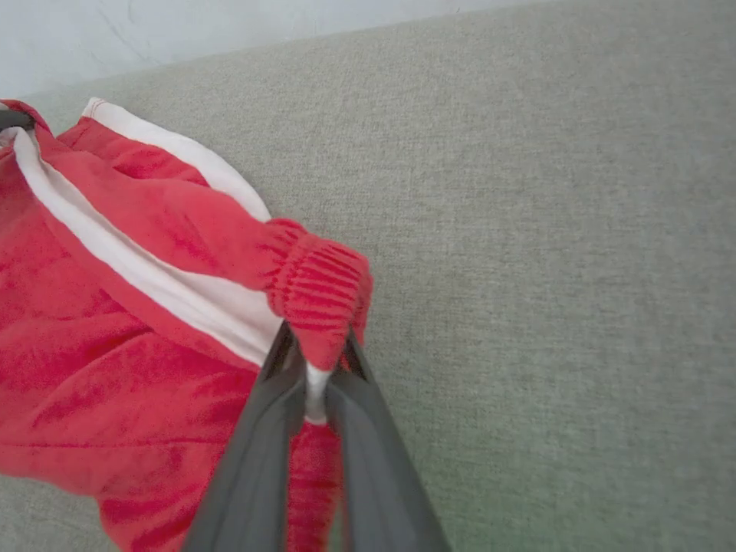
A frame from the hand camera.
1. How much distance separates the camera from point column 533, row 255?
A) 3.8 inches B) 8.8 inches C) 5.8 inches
C
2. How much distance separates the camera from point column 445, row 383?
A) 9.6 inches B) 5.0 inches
B
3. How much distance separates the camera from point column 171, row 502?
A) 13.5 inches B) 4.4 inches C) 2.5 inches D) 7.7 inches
B
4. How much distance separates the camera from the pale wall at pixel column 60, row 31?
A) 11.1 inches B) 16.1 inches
B
